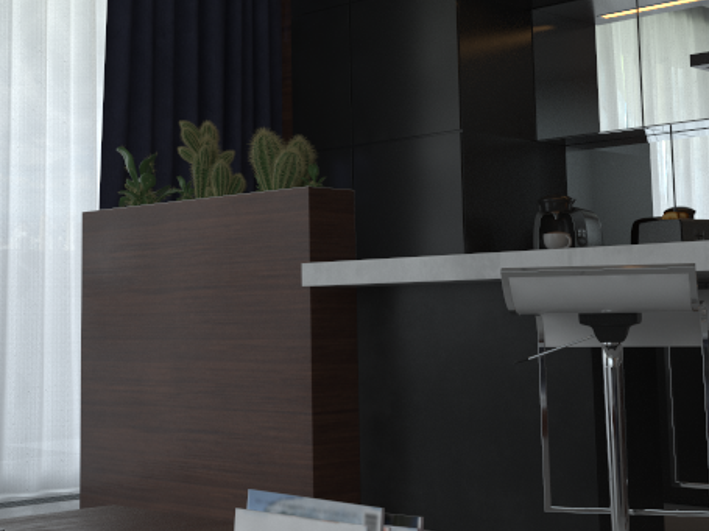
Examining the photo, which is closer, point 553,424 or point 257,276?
point 553,424

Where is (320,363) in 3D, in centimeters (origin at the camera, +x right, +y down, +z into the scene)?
(-9, 25, 365)

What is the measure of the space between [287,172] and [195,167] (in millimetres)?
420

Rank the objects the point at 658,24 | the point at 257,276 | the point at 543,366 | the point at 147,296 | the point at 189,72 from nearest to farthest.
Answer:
the point at 543,366, the point at 257,276, the point at 147,296, the point at 658,24, the point at 189,72

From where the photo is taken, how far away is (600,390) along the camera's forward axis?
326 cm

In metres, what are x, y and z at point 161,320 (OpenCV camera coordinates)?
(-0.57, 0.16, 4.07)

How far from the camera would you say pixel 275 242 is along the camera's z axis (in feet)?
12.2

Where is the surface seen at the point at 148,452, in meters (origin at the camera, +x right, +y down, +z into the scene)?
(-0.61, 0.55, 4.09)

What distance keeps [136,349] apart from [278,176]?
76 cm

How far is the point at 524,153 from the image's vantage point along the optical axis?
5538mm

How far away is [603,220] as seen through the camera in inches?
221

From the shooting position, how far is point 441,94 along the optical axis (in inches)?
210

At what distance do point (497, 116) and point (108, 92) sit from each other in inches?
60.2

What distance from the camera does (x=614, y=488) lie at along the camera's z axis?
2.92 metres

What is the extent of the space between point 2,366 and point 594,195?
95.7 inches

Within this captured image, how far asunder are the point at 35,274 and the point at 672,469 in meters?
2.60

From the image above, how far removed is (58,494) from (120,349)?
1087 millimetres

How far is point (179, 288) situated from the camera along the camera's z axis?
4.01 meters

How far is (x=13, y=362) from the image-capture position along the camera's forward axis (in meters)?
5.03

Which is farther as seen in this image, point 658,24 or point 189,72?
point 189,72

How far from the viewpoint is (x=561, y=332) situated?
316 centimetres

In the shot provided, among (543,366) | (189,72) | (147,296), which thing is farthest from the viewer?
(189,72)

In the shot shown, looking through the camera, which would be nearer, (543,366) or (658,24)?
(543,366)
